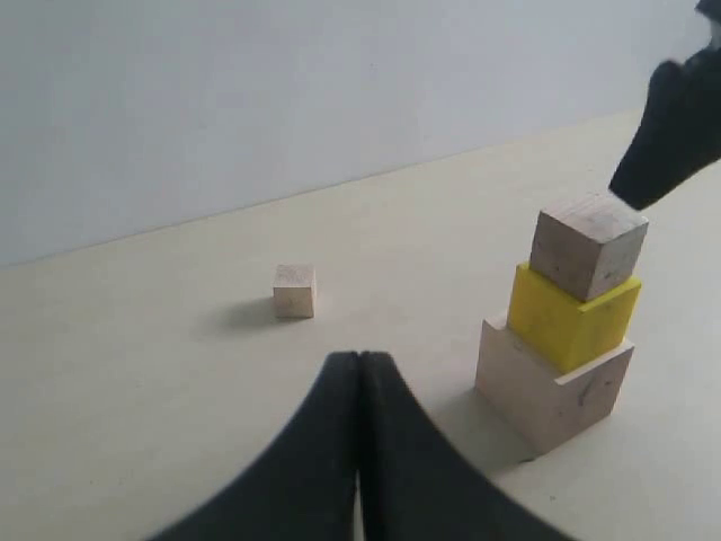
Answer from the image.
Reading the photo left to right like a line of English text, do you come to the yellow cube at (571,331) before or after the photo's centre? Return JSON.
=> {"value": "after"}
In standard image pixel coordinates, would the check x(the tiny cube at (294,286)) < x(the yellow cube at (571,331)) pass? Return JSON.
=> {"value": "yes"}
